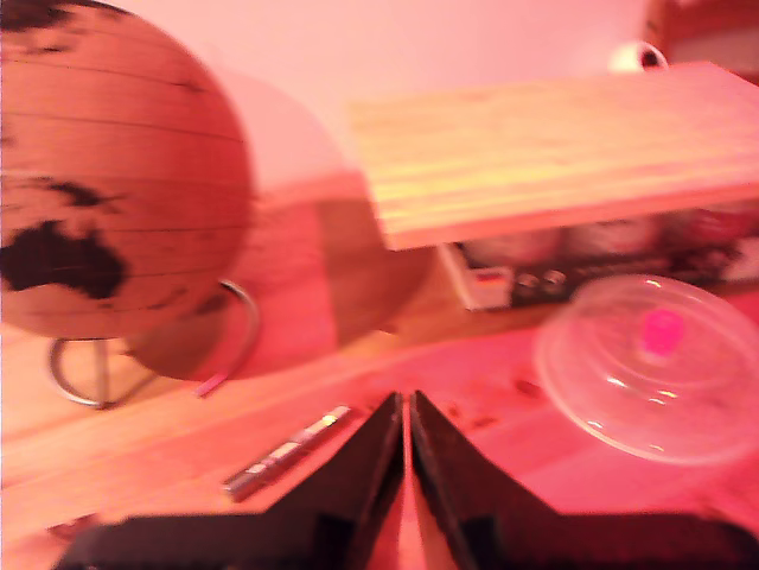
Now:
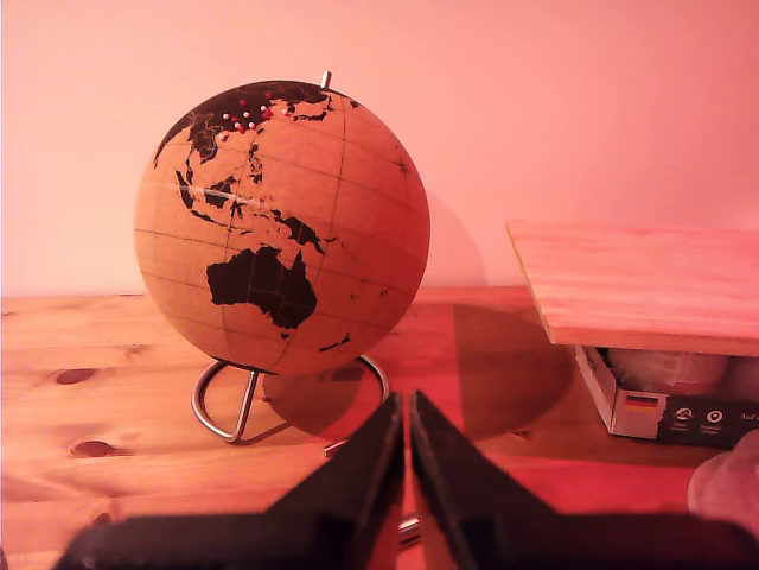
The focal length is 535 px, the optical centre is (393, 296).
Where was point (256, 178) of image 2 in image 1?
[8, 142]
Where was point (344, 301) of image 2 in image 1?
[164, 255]
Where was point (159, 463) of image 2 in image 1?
[25, 448]
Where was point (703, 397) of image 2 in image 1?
[543, 260]
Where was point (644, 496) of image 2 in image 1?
[498, 363]
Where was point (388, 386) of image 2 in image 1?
[255, 309]
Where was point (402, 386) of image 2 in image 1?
[270, 305]
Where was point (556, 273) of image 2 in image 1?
[395, 167]
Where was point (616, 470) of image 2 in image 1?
[474, 344]
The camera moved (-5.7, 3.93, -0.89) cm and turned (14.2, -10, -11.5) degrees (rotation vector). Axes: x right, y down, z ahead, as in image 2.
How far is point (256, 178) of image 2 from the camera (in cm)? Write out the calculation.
Same point in image 1: (8, 142)
Lens distortion: small
With the camera's turn undone = (8, 142) rotated by (-14.2, 10, 11.5) degrees = (169, 232)
Shift in x = 169 - 256 = -87 px
Pixels from centre = 169 - 393 = -224 px
Depth = (focal length × move right - pixels from centre × move ahead) / shift = (535 × (-5.7) - (-224) × (-0.89)) / (-87) = (-3049.5 - 199.36) / (-87) = -3248.86 / (-87) = 37.3 cm
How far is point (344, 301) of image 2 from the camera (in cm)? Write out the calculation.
Same point in image 1: (164, 255)
Lens distortion: small
With the camera's turn undone = (164, 255) rotated by (-14.2, 10, 11.5) degrees = (266, 353)
Shift in x = 266 - 344 = -78 px
Pixels from centre = 266 - 393 = -127 px
Depth = (focal length × move right - pixels from centre × move ahead) / shift = (535 × (-5.7) - (-127) × (-0.89)) / (-78) = (-3049.5 - 113.03) / (-78) = -3162.53 / (-78) = 40.5 cm
